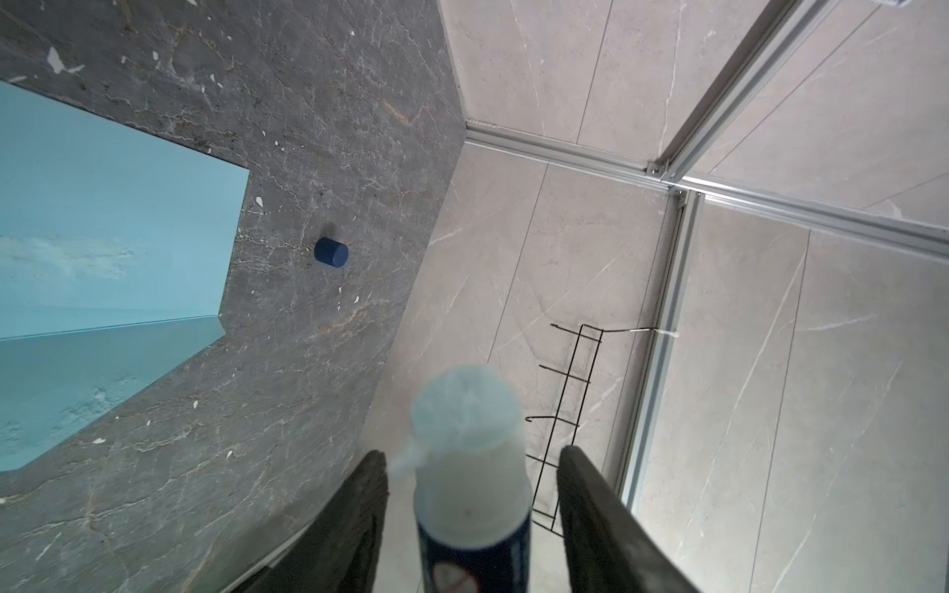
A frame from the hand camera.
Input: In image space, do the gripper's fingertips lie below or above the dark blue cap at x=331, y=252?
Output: Below.
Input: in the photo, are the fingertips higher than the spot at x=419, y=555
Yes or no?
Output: Yes.
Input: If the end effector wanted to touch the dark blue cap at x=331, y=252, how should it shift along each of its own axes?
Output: 14.7cm to the left / 4.4cm down / 26.6cm forward.
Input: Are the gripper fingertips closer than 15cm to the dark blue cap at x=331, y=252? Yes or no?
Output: No.
